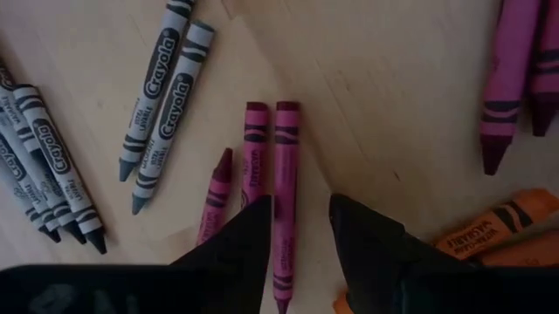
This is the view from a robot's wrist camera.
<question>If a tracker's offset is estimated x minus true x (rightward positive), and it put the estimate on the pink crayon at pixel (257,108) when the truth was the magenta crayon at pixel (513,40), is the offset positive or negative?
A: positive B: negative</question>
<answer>B</answer>
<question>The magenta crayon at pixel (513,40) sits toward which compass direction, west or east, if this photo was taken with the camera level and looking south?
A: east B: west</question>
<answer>B</answer>
